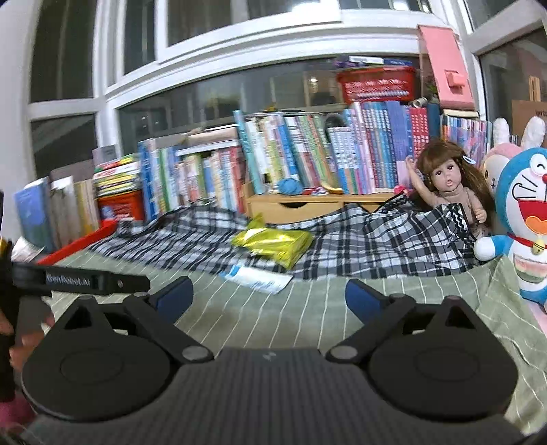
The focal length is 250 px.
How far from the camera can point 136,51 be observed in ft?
2.950

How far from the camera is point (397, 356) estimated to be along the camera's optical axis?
0.165 ft

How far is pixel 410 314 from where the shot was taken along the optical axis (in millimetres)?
74

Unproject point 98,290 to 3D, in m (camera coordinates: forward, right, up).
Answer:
(0.172, -0.143, -0.061)

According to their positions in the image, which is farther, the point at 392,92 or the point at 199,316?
the point at 392,92

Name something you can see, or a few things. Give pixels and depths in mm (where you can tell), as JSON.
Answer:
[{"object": "blue cat plush", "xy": [527, 219]}, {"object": "flat white-and-blue packet", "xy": [258, 278], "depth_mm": 434}, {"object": "crumpled yellow foil wrapper", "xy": [273, 244], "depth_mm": 492}, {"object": "green striped cover", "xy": [307, 308], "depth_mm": 348}, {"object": "black-and-white plaid blanket", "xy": [369, 239], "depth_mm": 549}, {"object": "doll", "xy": [448, 185], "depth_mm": 410}]

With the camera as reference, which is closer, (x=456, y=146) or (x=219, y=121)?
(x=456, y=146)

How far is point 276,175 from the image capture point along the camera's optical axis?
0.701m

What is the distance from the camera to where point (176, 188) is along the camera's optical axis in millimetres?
759

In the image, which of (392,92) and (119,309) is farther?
(392,92)

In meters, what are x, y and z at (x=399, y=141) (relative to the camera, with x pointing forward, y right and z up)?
(0.557, 0.322, 0.188)

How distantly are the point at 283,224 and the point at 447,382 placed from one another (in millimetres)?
606

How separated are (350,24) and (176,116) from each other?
77.6 cm

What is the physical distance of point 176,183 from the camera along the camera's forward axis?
753 millimetres

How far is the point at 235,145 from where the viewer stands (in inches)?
25.92

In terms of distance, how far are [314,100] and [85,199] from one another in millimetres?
885

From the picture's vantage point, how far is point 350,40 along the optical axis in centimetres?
61.8

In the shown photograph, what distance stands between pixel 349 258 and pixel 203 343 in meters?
0.306
